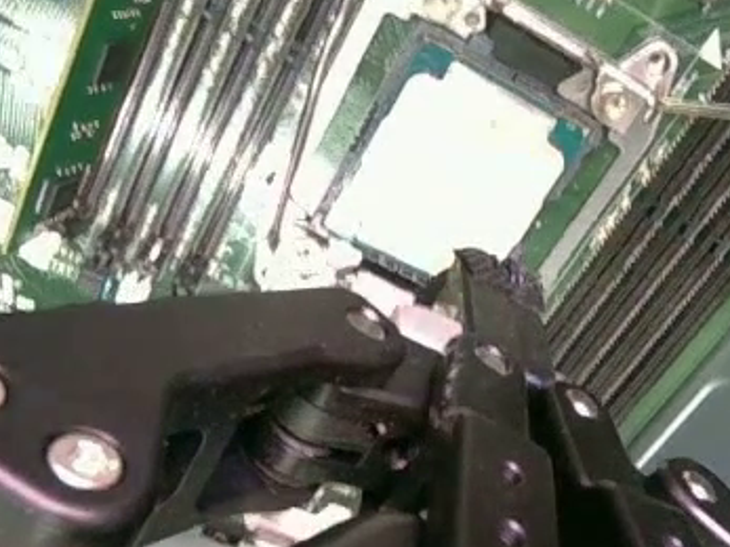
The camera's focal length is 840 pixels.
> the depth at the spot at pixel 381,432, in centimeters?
11.1
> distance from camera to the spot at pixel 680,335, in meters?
0.226
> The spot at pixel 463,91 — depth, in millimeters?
193
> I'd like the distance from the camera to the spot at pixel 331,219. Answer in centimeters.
21.2
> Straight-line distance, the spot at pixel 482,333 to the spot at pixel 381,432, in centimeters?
2.8
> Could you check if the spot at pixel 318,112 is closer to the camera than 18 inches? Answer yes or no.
yes
